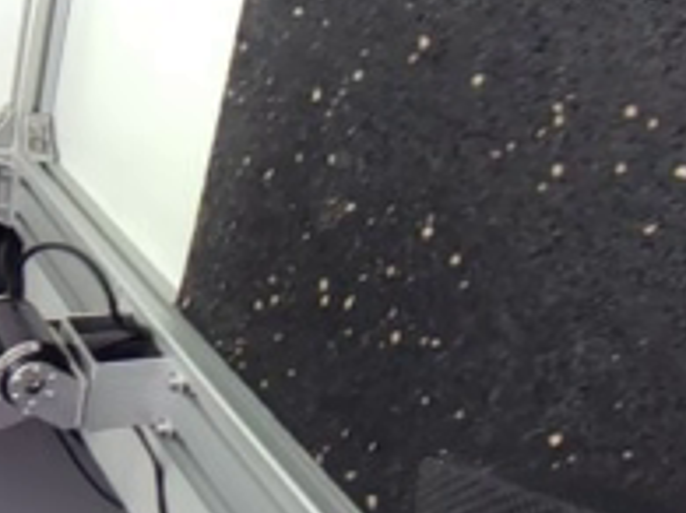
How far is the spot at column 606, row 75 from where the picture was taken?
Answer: 30.3 centimetres
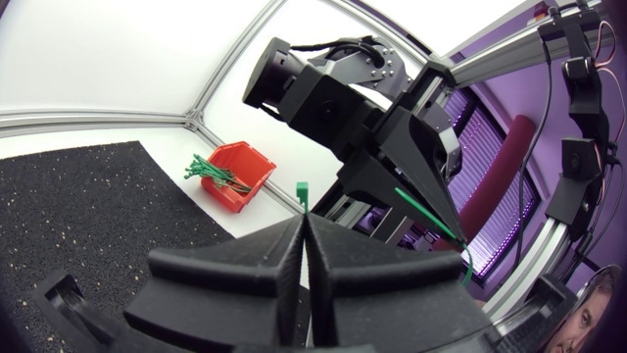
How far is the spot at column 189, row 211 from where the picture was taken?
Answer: 42.8 centimetres
